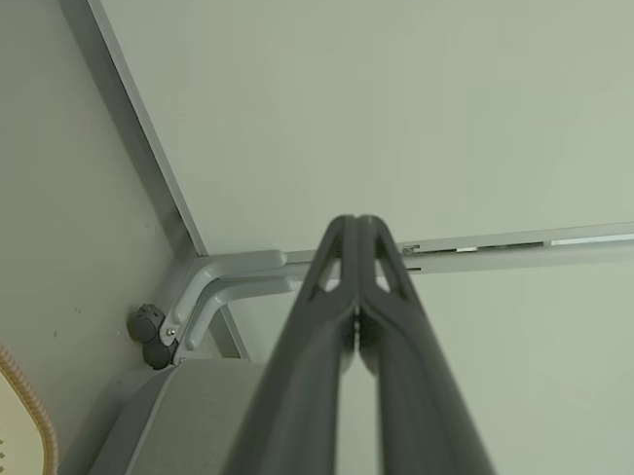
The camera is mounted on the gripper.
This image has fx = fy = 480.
Q: Report the depth value at the surface at 191,307.
[a] 90.1 centimetres [b] 42.0 centimetres [c] 193.1 centimetres
A: [a] 90.1 centimetres
Q: which is nearer, the surface at 37,152 or the surface at 564,323
[a] the surface at 37,152 [b] the surface at 564,323
A: [a] the surface at 37,152
Q: How far from the camera would you say the surface at 548,420 is?
[a] 117.0 centimetres [b] 61.8 centimetres
A: [a] 117.0 centimetres
Q: what is distance of the surface at 8,429 to the camera
[a] 5.1 centimetres [b] 46.3 centimetres [c] 10.7 centimetres [d] 22.2 centimetres
A: [b] 46.3 centimetres
